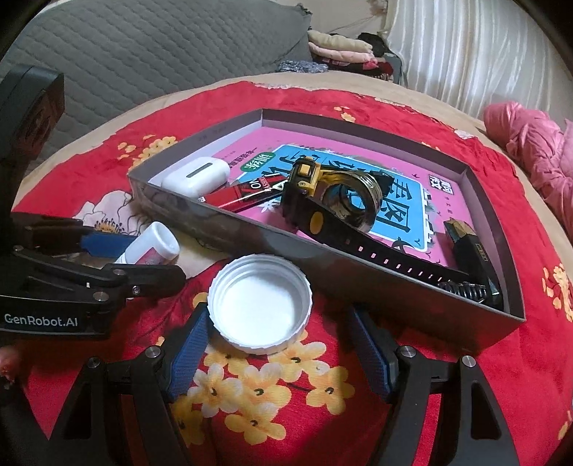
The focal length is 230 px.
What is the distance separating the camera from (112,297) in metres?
0.070

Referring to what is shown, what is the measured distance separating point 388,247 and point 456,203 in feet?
0.536

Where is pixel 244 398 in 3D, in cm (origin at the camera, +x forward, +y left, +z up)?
(8.1, 1.9, -7.4)

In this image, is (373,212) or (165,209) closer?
(373,212)

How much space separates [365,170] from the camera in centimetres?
22.0

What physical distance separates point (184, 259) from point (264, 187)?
0.078 metres

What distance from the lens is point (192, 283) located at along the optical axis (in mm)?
125

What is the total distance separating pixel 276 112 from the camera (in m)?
0.296

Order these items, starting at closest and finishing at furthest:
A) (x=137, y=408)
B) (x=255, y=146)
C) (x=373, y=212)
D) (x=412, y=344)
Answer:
(x=137, y=408) → (x=412, y=344) → (x=373, y=212) → (x=255, y=146)

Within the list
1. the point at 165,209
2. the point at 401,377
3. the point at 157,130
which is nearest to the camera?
the point at 401,377

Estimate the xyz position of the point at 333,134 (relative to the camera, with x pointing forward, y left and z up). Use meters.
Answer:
(0.277, -0.063, 0.132)

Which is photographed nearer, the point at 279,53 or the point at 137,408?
the point at 137,408

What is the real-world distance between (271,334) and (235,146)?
226 mm

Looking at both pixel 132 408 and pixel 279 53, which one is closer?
pixel 132 408

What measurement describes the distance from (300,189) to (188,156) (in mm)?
158

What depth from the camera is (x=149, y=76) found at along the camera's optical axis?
1.703 ft

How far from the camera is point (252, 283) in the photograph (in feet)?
0.376

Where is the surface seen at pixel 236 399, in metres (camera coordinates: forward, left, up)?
(0.080, 0.023, -0.075)

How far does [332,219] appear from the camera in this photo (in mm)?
115

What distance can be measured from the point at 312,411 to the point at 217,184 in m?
0.170

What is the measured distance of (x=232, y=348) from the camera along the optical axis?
0.100m

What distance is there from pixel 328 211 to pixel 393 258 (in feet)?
0.135

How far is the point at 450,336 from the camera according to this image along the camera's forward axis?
0.093m
